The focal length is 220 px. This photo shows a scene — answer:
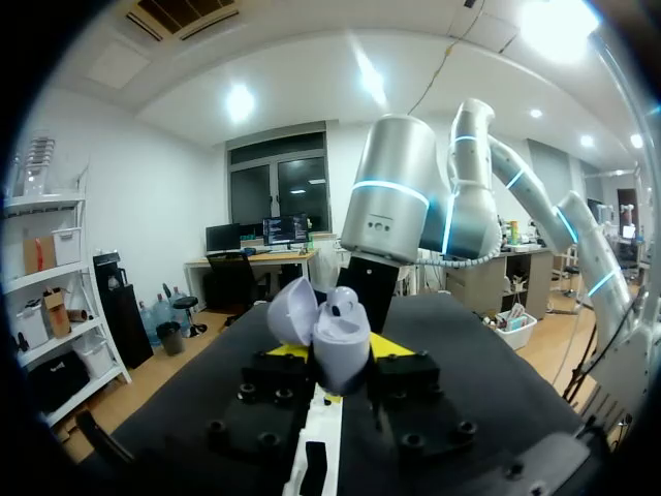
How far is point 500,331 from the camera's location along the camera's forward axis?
1.043 metres

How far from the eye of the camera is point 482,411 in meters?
0.187

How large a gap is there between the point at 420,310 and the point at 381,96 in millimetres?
2523

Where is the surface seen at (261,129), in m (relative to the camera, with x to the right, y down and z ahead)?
(-1.126, -1.771, 2.631)

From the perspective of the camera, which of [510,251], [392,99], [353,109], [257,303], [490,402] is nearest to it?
[490,402]

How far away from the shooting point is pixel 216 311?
2520 millimetres

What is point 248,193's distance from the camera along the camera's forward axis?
308.6cm

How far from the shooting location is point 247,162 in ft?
9.873

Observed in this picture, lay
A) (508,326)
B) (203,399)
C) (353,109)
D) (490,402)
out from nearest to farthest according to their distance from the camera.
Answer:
1. (490,402)
2. (203,399)
3. (508,326)
4. (353,109)

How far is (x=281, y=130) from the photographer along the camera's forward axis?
2783 millimetres

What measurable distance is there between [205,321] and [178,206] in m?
1.505

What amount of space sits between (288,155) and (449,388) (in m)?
3.281

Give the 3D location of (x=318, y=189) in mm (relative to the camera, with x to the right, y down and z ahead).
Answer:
(-301, -888, 2974)

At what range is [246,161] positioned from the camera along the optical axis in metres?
3.010

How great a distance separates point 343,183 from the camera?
2842mm

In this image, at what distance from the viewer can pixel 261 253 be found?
2.547 meters

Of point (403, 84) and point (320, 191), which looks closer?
point (403, 84)

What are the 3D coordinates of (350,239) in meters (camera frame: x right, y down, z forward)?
(0.012, -0.014, 0.235)

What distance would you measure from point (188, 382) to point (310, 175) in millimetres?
3012

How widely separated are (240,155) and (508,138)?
14.661 feet

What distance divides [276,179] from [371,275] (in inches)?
124.20

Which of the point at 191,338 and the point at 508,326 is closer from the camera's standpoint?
the point at 508,326
